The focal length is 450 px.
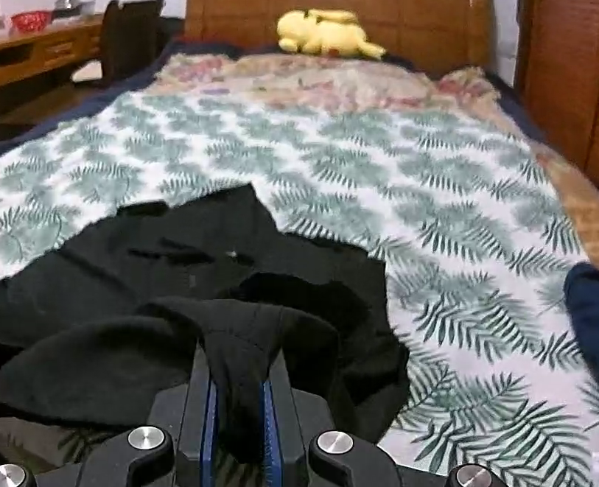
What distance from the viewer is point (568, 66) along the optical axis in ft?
3.808

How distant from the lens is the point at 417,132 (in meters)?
1.051

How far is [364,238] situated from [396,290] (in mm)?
128

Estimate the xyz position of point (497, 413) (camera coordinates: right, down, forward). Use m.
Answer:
(0.184, 0.152, 0.364)

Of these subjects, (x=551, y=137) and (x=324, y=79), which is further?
(x=324, y=79)

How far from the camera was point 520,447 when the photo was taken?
31.6cm

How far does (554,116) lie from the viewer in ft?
4.243

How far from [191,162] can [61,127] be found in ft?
1.638

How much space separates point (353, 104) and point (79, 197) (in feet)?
3.106

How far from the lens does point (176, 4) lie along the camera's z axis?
208.1 cm

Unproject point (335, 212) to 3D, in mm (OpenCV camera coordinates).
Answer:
(58, -49, 720)

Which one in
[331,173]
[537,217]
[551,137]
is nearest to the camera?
[537,217]

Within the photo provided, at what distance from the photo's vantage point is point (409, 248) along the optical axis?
0.629 metres

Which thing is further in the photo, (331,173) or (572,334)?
(331,173)

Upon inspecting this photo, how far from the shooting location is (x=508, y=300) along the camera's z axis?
1.722 ft

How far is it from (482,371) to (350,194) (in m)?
0.431

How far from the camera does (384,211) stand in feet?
2.373

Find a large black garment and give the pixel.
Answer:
(131,291)
